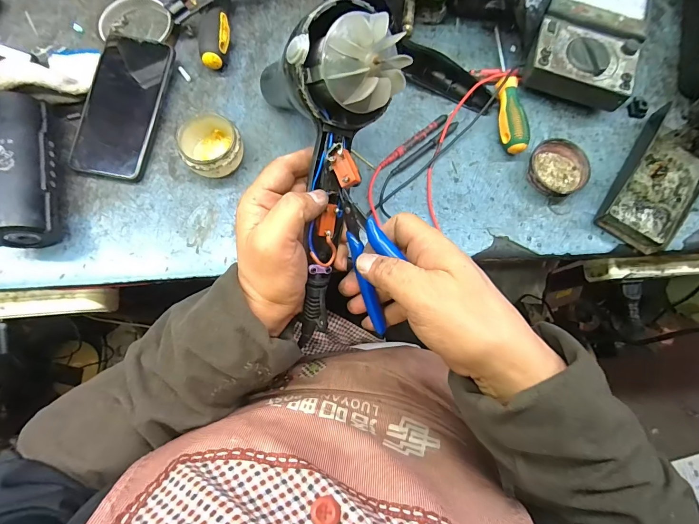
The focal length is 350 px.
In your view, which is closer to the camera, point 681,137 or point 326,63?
point 326,63

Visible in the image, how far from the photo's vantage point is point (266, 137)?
0.404m

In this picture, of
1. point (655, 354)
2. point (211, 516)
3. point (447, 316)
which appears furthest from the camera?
point (655, 354)

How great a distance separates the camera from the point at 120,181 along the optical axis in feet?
1.263

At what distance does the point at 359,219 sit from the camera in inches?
11.04

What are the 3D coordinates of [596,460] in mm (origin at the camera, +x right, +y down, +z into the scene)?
(152, 122, 217)

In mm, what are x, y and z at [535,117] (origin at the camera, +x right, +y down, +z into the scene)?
(218, -169, 414)

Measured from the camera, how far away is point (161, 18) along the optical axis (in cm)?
44.1

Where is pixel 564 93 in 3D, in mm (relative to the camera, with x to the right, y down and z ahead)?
(242, -189, 398)

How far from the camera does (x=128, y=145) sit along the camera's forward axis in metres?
0.380

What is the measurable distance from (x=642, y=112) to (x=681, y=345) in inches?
43.97

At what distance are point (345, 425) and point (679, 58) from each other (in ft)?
1.932

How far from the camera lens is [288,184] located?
29.4 centimetres

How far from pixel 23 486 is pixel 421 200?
393mm

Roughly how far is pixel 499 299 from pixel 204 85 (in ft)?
1.326

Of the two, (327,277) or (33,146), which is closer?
(327,277)

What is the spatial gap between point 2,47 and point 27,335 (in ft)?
3.032

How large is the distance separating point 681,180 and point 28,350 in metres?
1.506

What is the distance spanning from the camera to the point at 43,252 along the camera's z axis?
366 mm

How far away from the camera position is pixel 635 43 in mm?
382

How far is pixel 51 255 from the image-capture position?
365mm

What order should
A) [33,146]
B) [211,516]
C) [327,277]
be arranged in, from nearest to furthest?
[211,516] < [327,277] < [33,146]

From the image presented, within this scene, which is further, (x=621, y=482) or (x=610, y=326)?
(x=610, y=326)
